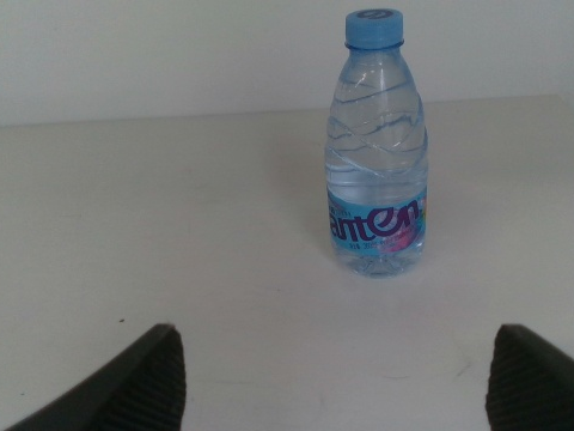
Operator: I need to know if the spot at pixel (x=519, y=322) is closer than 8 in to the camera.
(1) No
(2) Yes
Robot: (1)
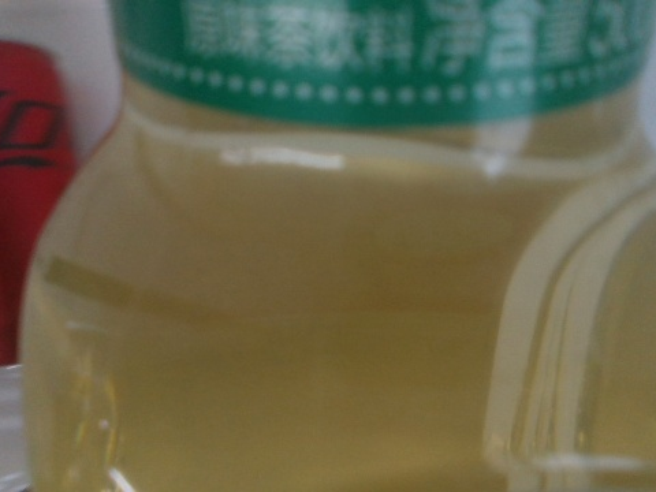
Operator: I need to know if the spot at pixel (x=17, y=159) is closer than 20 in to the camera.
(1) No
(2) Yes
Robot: (2)
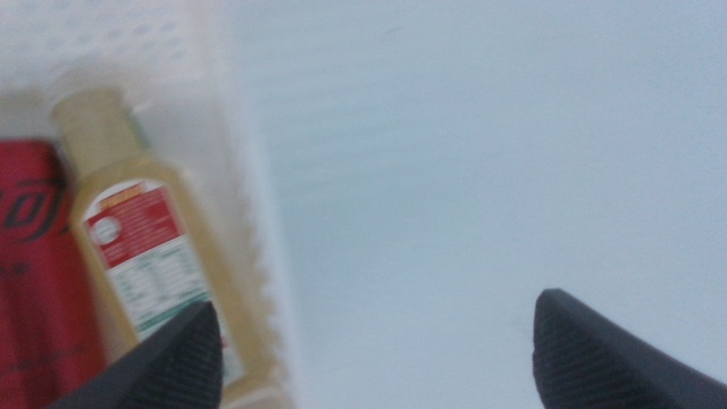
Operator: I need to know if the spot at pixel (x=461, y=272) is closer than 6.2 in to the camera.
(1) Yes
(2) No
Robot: (2)
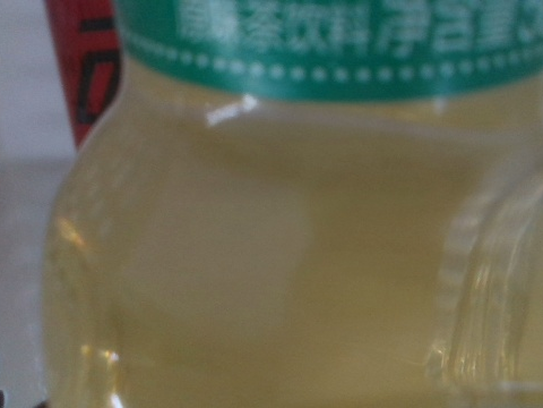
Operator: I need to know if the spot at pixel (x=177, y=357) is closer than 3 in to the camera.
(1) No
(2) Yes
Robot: (1)
